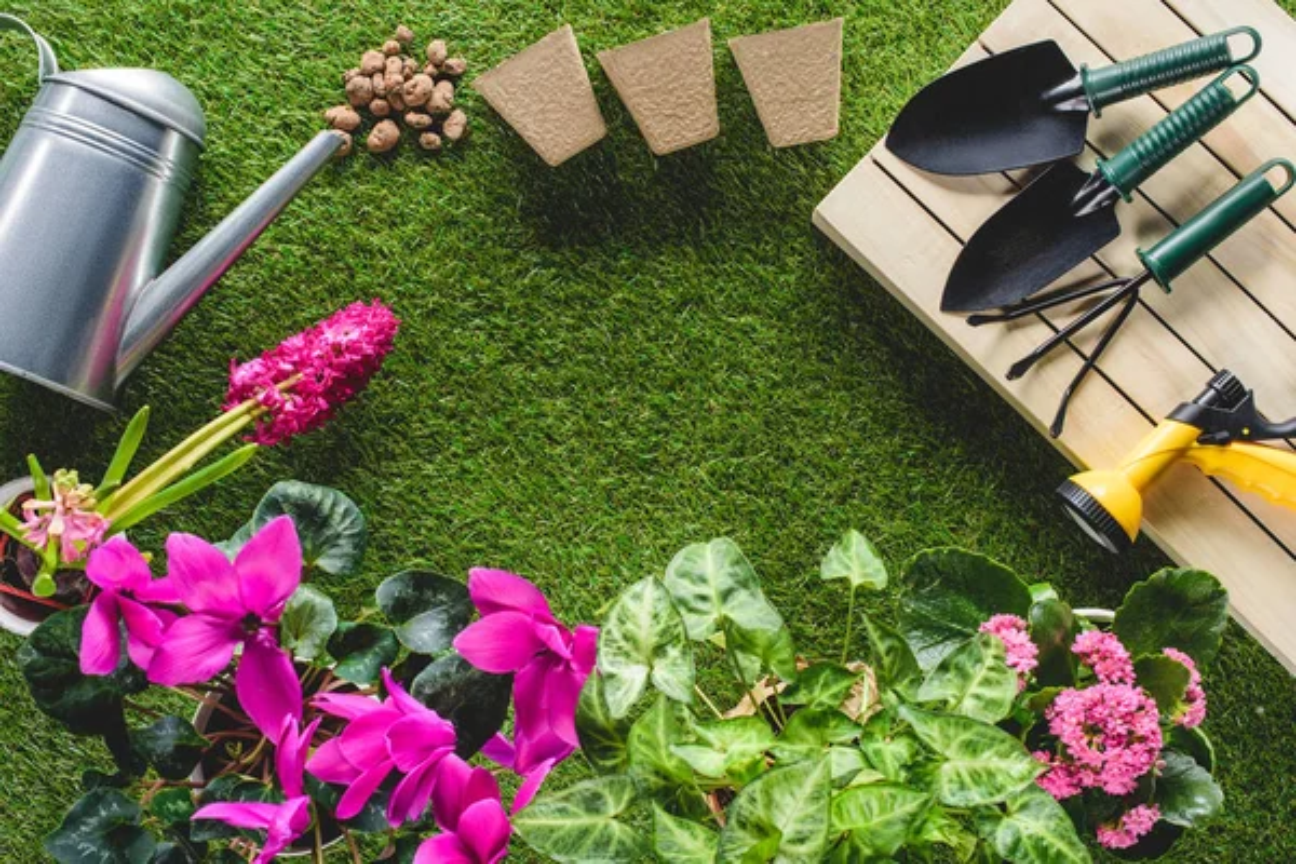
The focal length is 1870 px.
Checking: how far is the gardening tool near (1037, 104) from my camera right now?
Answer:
1.21 metres
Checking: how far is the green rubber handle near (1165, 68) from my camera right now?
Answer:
1.17 metres
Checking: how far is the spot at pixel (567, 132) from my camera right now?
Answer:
1.31 metres
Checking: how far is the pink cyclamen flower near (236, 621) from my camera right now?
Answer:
0.91 metres
